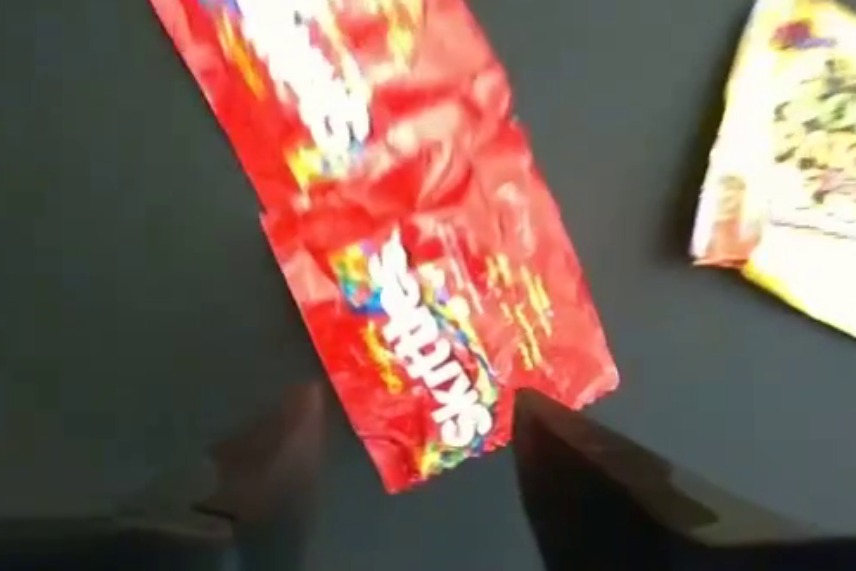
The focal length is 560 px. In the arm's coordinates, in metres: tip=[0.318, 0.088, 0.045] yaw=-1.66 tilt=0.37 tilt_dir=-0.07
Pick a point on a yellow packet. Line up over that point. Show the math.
Yellow packet: at (810, 192)
Spot straight below the gripper: (411, 380)
Gap right in the picture: about 0.111 m
Gap up in the picture: about 0.053 m
Picture right, in the arm's axes = (cos(yaw), sin(yaw)) = (cos(-1.66), sin(-1.66)) = (-0.089, -0.996)
Picture up, in the arm's axes = (-sin(yaw), cos(yaw)) = (0.996, -0.089)
Move = gap right * picture right + gap up * picture up = 0.111 * (-0.089, -0.996) + 0.053 * (0.996, -0.089) = (0.043, -0.115) m
Goal = tip + move = (0.318, 0.088) + (0.043, -0.115) = (0.361, -0.027) m
Distance to move = sqrt(0.043^2 + (-0.115)^2) = 0.123 m
Lined up to begin with (within 0.02 m)? 0.123 >= 0.02, so no
